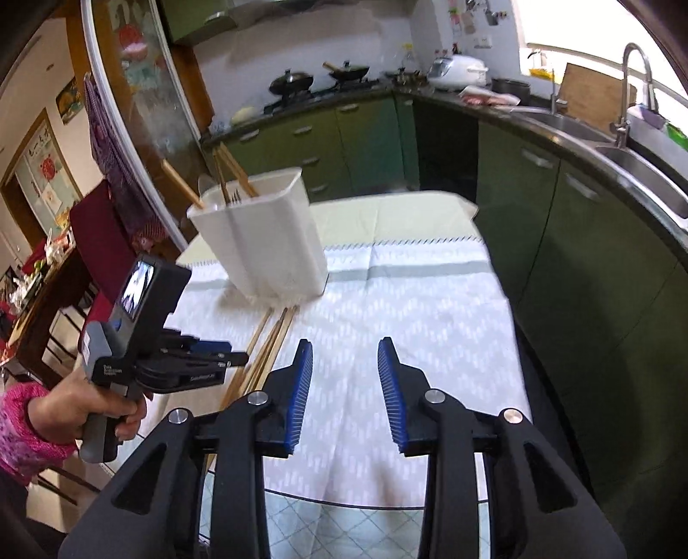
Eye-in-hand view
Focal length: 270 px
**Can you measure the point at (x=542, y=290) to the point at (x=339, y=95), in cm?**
152.7 centimeters

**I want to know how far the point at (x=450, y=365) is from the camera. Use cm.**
25.0 centimeters

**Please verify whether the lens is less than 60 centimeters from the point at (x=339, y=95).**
nope

